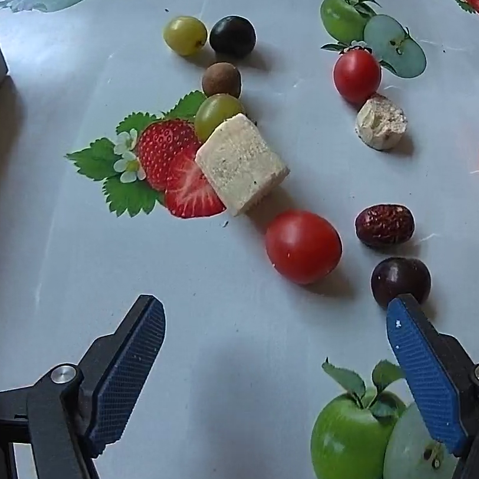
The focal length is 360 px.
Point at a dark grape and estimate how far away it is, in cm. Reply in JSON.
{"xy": [233, 36], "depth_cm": 19.7}
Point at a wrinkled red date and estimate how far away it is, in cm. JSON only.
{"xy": [383, 223], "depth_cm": 16.7}
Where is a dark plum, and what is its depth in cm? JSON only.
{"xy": [399, 282], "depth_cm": 15.0}
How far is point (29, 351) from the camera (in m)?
0.118
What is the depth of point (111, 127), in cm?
17.2
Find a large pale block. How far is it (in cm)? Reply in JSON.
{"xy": [243, 162], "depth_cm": 14.8}
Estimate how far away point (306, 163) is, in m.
0.192
